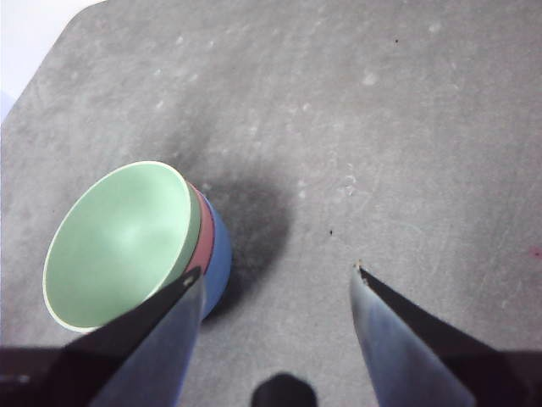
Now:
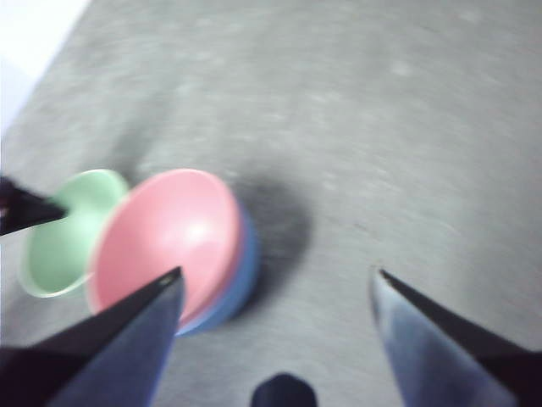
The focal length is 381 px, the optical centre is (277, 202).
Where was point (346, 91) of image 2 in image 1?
[317, 102]
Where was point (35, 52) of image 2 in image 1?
[15, 73]
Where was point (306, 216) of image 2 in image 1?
[278, 224]
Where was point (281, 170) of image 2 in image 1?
[254, 180]
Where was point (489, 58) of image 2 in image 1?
[452, 67]
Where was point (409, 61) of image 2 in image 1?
[376, 72]
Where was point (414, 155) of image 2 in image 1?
[382, 161]
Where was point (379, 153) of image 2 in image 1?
[349, 160]
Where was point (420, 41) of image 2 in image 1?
[386, 53]
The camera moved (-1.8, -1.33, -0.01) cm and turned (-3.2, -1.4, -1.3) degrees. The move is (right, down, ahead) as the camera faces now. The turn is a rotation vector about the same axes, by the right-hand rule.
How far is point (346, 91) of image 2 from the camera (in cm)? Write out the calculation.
Same point in image 1: (317, 102)
Lens distortion: small
Without the rotation = (317, 102) rotated by (3.2, 1.4, 1.3) degrees = (330, 80)
Shift in x = 330 - 346 = -16 px
Pixels from centre = 330 - 277 = 53 px
Depth = (focal length * move right - pixels from centre * move ahead) / shift = (381 * (-1.8) - 53 * (-0.01)) / (-16) = (-685.8 - (-0.53)) / (-16) = -685.27 / (-16) = 42.8 cm
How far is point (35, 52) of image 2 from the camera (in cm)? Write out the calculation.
Same point in image 1: (15, 73)
Lens distortion: small
Without the rotation = (15, 73) rotated by (3.2, 1.4, 1.3) degrees = (26, 45)
Shift in x = 26 - 35 = -9 px, too small to triangulate
Depth: about 79.7 cm
